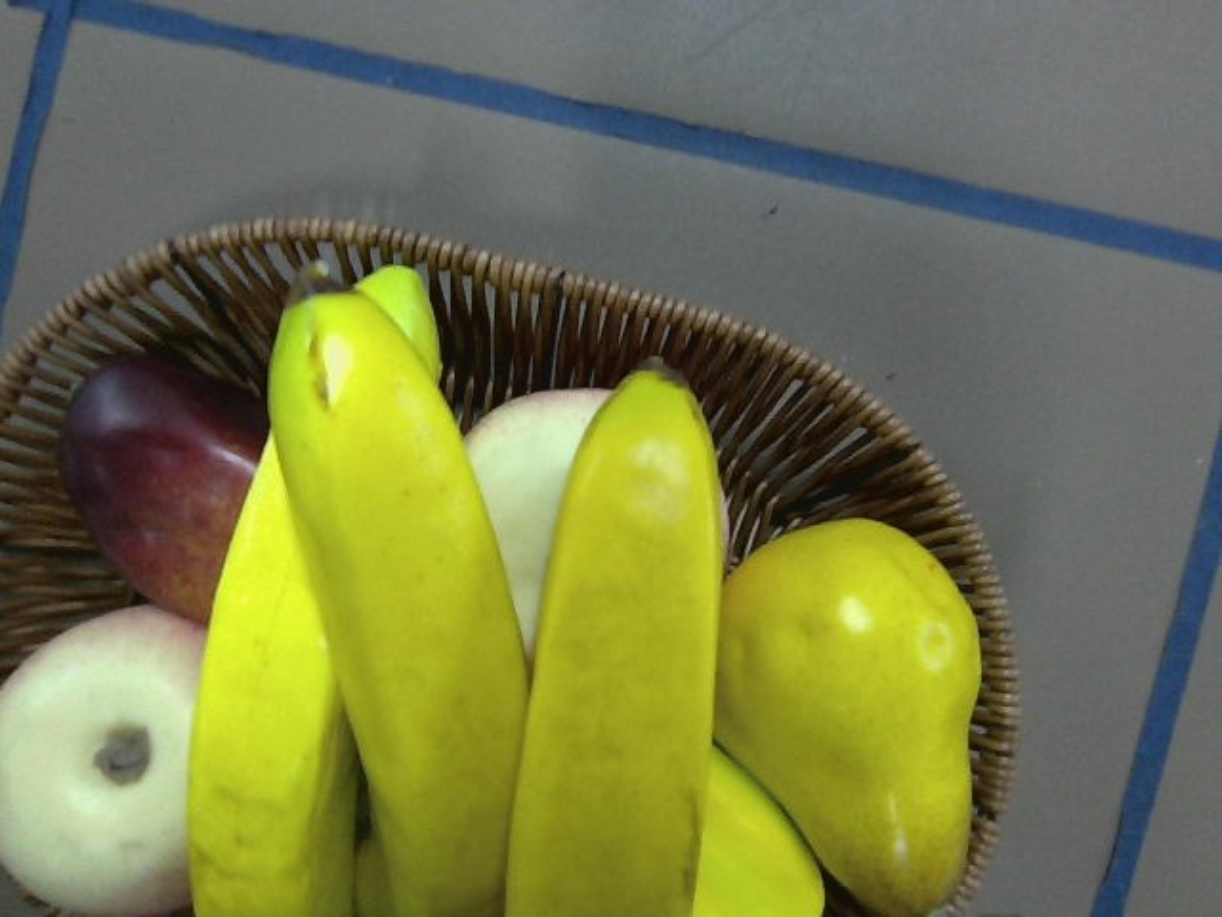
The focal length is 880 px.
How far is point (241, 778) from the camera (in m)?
0.189
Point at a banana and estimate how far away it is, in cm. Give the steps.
Location: (613, 778)
Endpoints: (540, 635), (714, 656)
Size in pixels = sqrt((714 - 540)^2 + (656 - 635)^2) = 175 px
True size ≈ 3.6 cm
Depth = focal length * true size / size in pixels = 880 * 3.6 / 175 = 18.1 cm
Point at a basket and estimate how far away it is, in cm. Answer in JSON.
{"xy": [812, 449], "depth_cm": 25.8}
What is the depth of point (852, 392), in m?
0.238
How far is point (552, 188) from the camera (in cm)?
28.4
